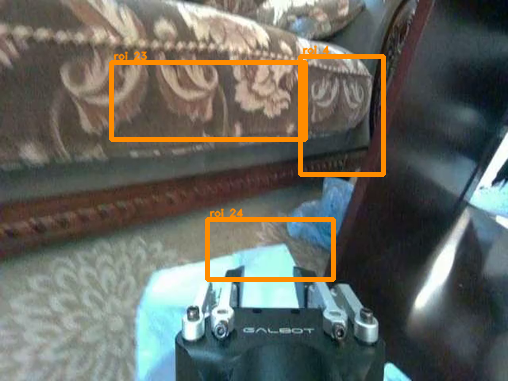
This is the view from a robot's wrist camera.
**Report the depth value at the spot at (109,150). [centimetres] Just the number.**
49.0

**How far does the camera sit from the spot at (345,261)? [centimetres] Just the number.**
61.4

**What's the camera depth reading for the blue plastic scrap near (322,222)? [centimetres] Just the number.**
91.9

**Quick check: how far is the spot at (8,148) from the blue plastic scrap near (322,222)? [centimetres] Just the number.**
81.6

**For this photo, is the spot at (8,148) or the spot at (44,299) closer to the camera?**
spot at (8,148)

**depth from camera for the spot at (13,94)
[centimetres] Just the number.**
38.7

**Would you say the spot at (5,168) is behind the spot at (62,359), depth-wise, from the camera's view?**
No.

